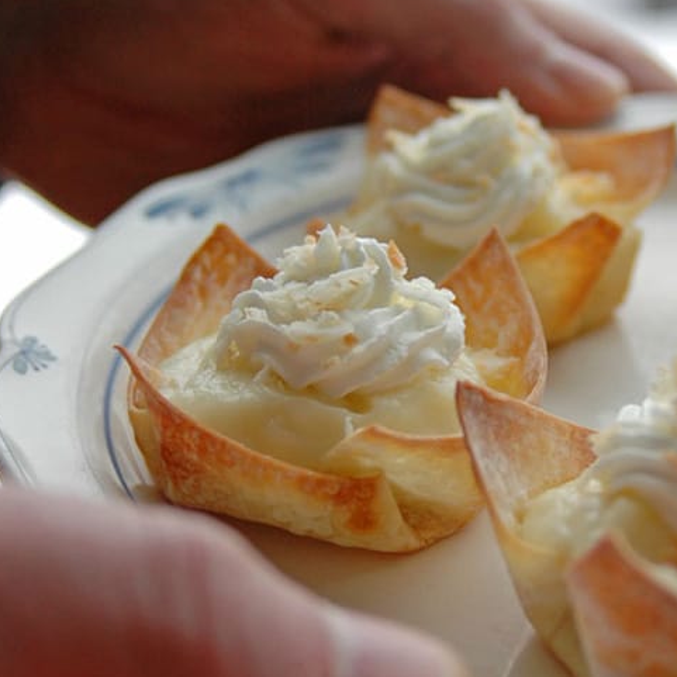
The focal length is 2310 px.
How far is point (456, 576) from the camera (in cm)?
32.6
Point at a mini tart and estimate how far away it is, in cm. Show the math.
Pixel: (366, 459)
Edges: (131, 425), (536, 396)
Size in the image = sqrt((536 - 131)^2 + (425 - 396)^2) = 406 px
Actual size ≈ 5.7 cm
Distance from the camera = focal length * actual size / size in the image = 2310 * 5.7 / 406 = 32.4 cm
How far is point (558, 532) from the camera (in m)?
0.305
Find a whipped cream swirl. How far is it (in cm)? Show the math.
Pixel: (341, 318)
Edges: (223, 321), (463, 318)
Size in the image = sqrt((463 - 223)^2 + (321 - 318)^2) = 240 px
Actual size ≈ 3.5 cm
Distance from the camera = focal length * actual size / size in the image = 2310 * 3.5 / 240 = 33.7 cm
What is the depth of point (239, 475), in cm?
32.1
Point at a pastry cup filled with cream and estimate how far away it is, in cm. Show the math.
Pixel: (328, 387)
Edges: (128, 408), (546, 361)
Size in the image = sqrt((546 - 128)^2 + (408 - 361)^2) = 421 px
Actual size ≈ 6.0 cm
Distance from the camera = focal length * actual size / size in the image = 2310 * 6.0 / 421 = 32.9 cm
